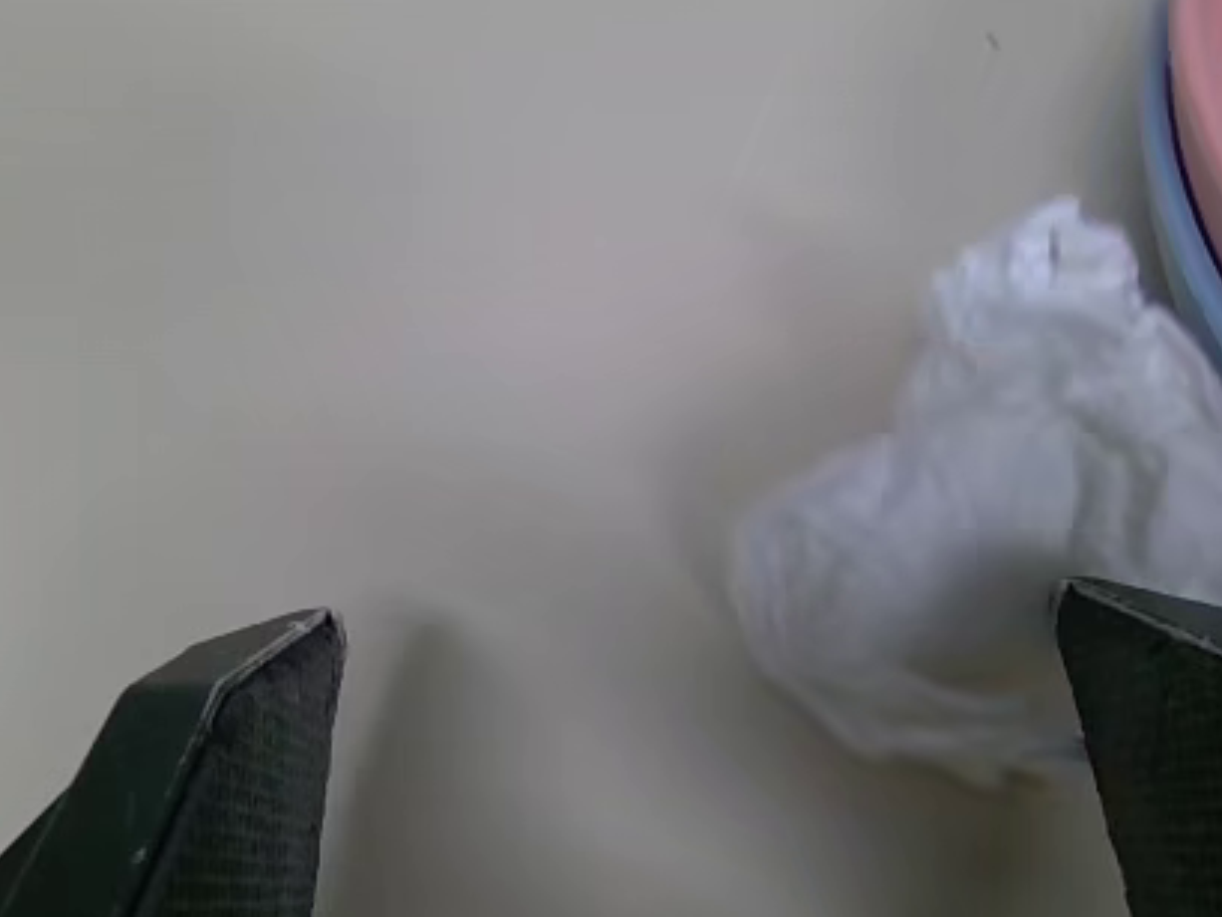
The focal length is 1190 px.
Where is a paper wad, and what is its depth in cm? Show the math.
Position in the image: (1002, 577)
Endpoints: (766, 677), (1216, 377)
Size in the image = √((1216 − 766)² + (677 − 377)²) = 541 px
Physical size ≈ 4.9 cm
Depth = focal length × physical size ÷ size in the image = 1190 × 4.9 ÷ 541 = 10.8 cm
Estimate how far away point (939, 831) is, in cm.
10.9
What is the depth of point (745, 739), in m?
0.12
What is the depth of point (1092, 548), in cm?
10.5
